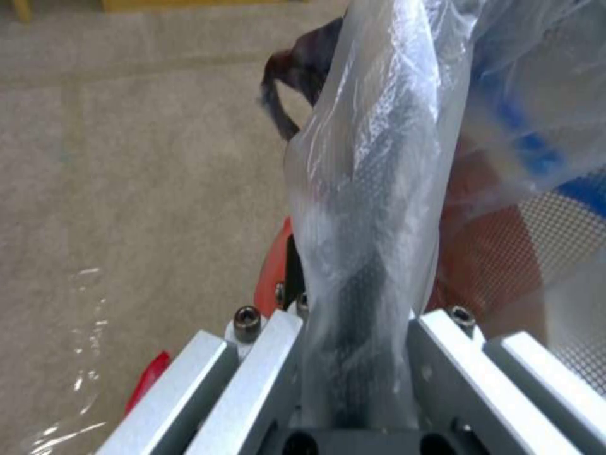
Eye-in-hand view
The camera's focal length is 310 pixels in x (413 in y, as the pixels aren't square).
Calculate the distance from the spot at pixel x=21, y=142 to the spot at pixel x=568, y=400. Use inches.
30.8 in.

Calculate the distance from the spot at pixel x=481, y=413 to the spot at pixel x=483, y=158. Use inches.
5.6 in.

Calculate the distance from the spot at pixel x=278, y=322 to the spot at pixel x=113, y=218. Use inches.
21.1 in.

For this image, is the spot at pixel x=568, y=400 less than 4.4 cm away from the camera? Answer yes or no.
No.

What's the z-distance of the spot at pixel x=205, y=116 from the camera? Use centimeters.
69.7 cm.

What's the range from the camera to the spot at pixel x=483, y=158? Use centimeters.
17.6 cm.

